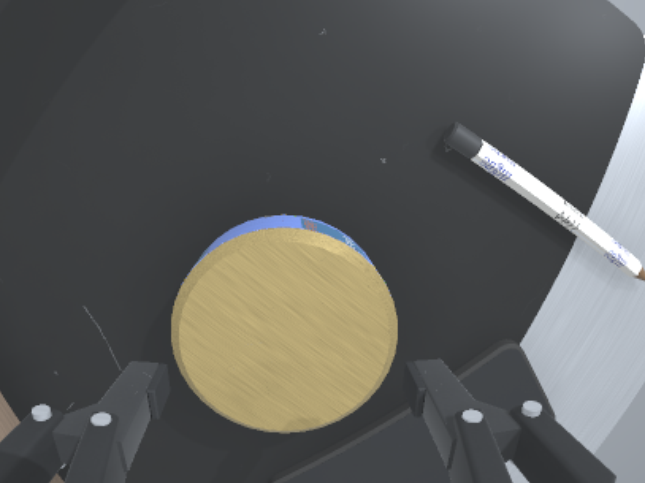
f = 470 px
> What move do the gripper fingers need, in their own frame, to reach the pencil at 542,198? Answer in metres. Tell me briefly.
0.111m to the right, 0.038m up and 0.068m forward, gripper frame.
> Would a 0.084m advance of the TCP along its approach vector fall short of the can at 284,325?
nope
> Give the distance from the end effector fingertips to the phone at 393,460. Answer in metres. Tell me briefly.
Around 0.123m, I'd say.
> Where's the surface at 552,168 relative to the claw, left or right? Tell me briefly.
From what I can see, right.
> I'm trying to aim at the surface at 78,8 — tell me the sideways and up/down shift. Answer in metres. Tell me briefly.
Just 0.090m to the left and 0.121m up.
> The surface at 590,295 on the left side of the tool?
nope
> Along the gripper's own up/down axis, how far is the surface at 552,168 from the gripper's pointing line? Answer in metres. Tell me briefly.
Move 0.050m up.
